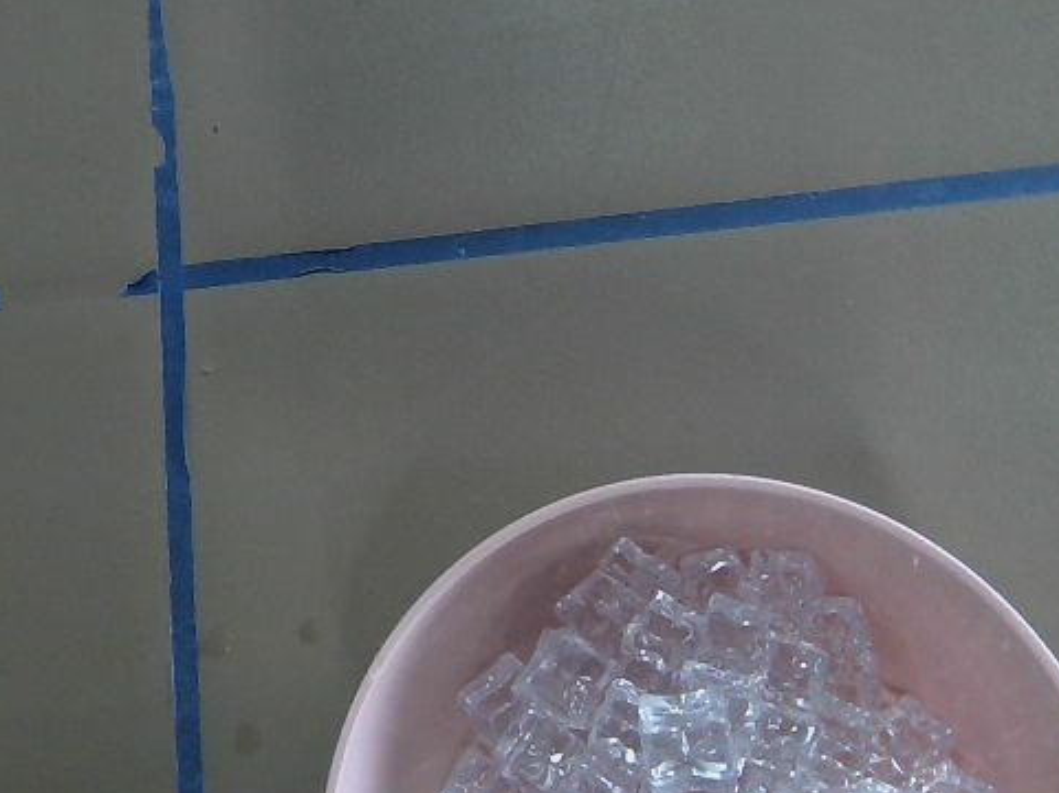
Q: Left or right: which way does the bowl at column 952, row 646 travel to reach the ice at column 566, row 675 in this shot?
A: Left.
Q: With an aperture of 0.55 in, is the gripper wide enough for the ice? (yes/no)
A: No.
